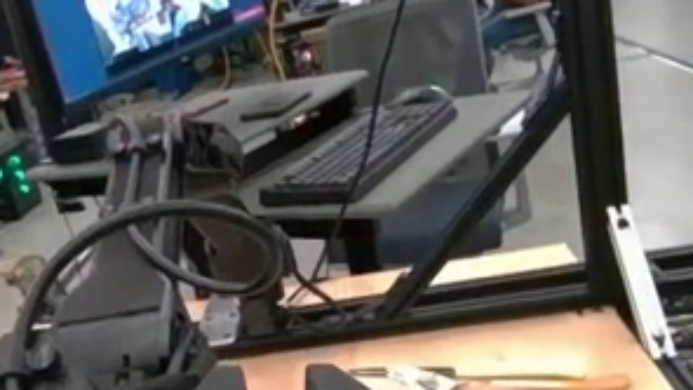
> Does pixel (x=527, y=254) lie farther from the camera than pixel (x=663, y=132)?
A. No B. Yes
A
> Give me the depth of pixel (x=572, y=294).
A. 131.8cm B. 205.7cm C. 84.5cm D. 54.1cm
C
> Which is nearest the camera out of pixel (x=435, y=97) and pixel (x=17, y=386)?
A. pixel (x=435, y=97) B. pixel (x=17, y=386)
B
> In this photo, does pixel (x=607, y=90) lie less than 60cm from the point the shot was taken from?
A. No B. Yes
A
